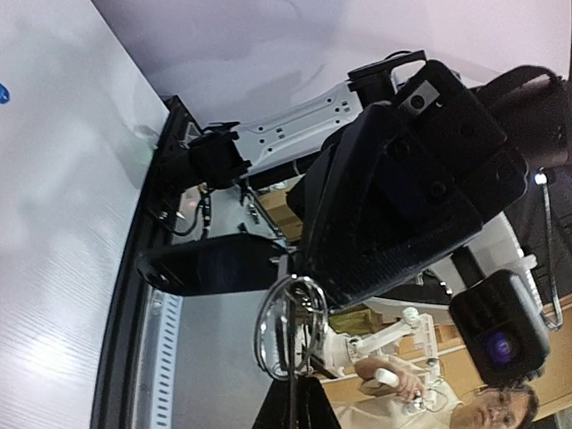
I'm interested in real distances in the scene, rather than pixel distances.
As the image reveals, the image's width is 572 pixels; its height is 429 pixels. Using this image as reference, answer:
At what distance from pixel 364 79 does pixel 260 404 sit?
605 mm

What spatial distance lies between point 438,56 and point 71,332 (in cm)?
77.9

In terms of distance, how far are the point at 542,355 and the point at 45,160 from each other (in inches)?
17.98

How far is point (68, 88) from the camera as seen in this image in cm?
38.5

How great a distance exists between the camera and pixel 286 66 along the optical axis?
646 mm

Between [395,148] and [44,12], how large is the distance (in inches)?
20.02

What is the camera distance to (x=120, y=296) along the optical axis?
15.31 inches

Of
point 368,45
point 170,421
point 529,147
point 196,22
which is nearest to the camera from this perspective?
point 529,147

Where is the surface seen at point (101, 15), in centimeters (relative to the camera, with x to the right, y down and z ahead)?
(-34.4, -36.8, 51.4)

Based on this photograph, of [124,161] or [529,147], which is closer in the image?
[529,147]

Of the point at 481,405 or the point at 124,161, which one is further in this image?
the point at 481,405

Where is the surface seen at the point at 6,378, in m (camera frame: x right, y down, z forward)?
(-0.241, 0.144, 0.210)

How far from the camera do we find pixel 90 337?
323 millimetres

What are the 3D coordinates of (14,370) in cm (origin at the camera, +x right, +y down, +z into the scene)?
(-23.9, 14.0, 22.2)

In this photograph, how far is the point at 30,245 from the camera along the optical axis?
11.21 inches

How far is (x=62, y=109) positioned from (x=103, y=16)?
28.1 cm

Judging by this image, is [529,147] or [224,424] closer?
[529,147]

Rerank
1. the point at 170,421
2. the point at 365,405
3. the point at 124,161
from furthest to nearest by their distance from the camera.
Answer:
the point at 365,405 → the point at 124,161 → the point at 170,421

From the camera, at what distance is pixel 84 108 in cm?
41.0

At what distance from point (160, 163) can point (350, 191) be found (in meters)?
0.503

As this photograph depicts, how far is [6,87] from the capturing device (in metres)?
0.284

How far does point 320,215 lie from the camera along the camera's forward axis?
9.7 cm

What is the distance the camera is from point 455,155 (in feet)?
0.417
